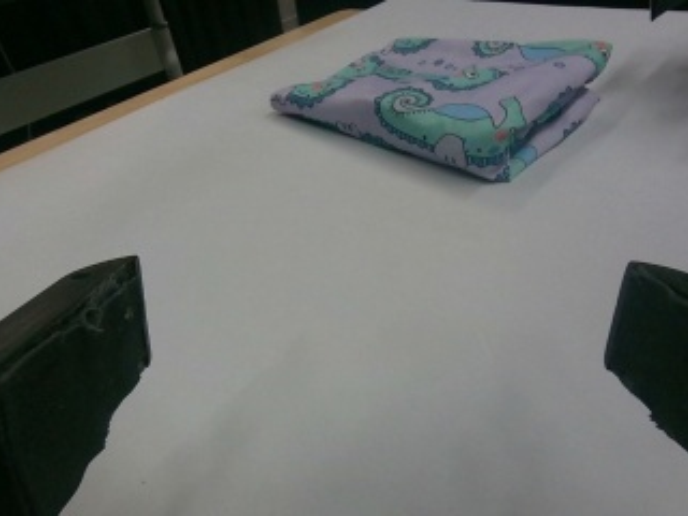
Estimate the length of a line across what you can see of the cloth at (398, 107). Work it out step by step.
True span ~ 23.5 cm
Edge pixels: (273, 106), (589, 111)
Apparent span = sqrt((589 - 273)**2 + (111 - 106)**2) = 316 px
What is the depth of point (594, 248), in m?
0.232
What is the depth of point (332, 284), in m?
0.233
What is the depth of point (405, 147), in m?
0.310
